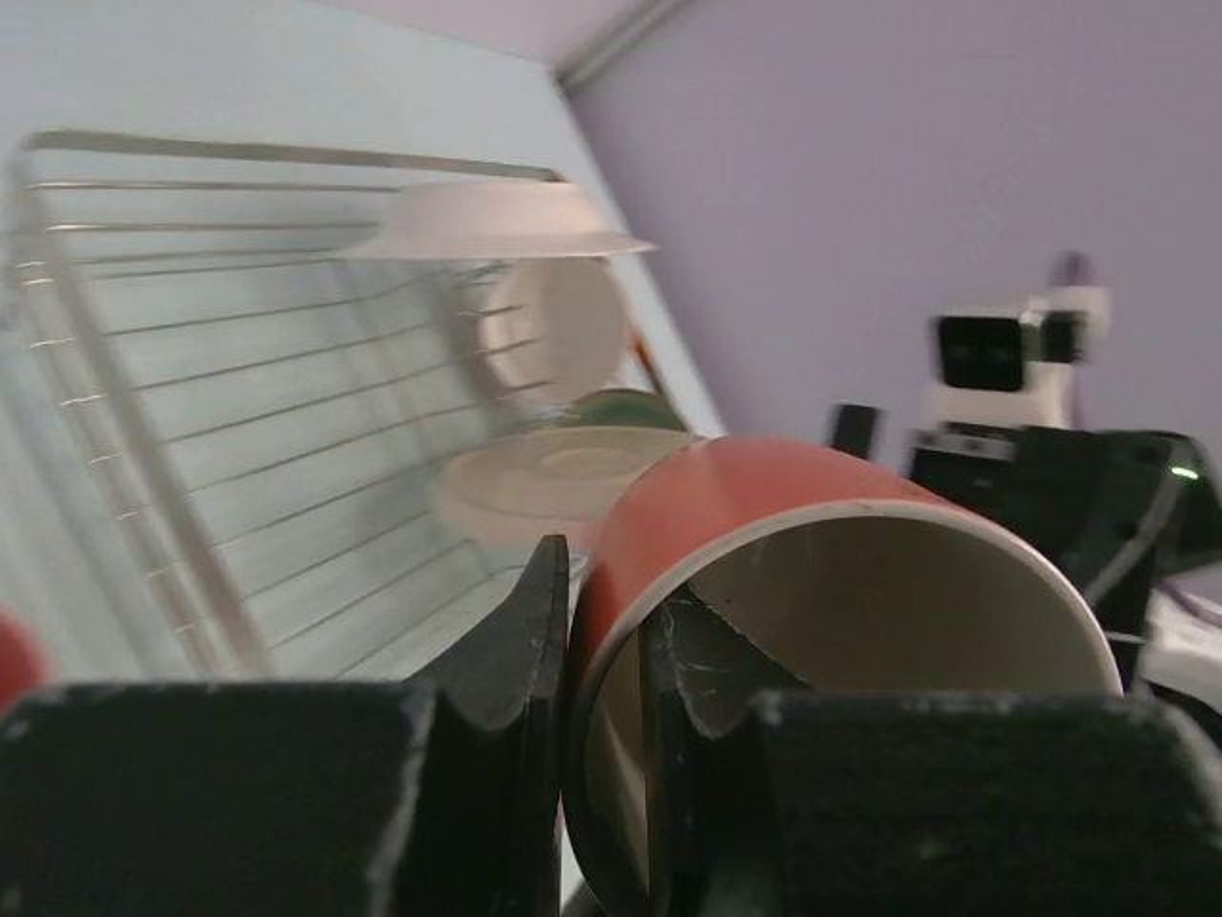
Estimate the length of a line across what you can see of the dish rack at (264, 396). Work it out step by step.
Real size ≈ 34.3 cm
Opposite edges: (54, 399), (539, 422)
Size in pixels = √((539 − 54)² + (422 − 399)²) = 486 px
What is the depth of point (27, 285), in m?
0.372
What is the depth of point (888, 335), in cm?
86.6
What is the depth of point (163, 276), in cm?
42.9
